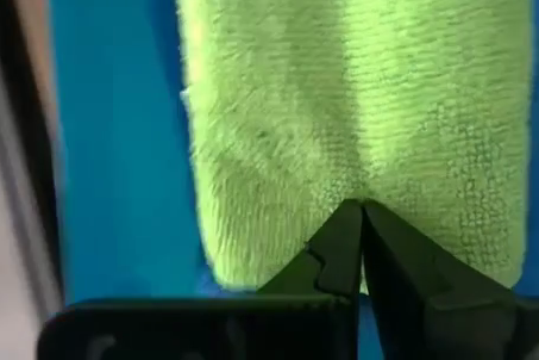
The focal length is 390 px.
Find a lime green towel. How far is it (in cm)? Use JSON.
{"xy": [358, 87], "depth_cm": 10.8}
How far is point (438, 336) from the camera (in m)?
0.052
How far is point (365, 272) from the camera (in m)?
0.092
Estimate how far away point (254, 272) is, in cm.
11.5
